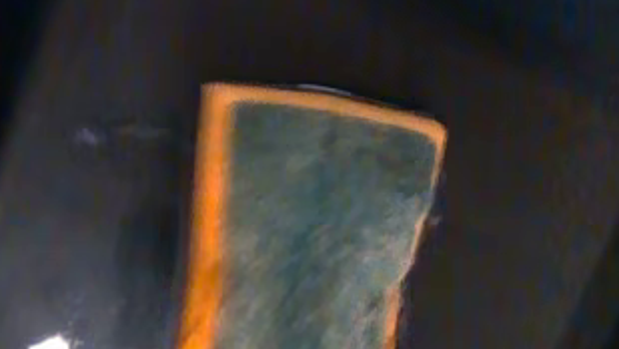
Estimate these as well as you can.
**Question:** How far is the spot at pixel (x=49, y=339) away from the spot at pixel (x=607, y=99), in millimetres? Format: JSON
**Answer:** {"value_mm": 161}

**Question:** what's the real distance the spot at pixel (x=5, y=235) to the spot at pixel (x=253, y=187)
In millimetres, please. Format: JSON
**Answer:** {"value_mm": 71}

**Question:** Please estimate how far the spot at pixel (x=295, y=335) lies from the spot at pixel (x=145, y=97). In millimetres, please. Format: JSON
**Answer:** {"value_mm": 71}

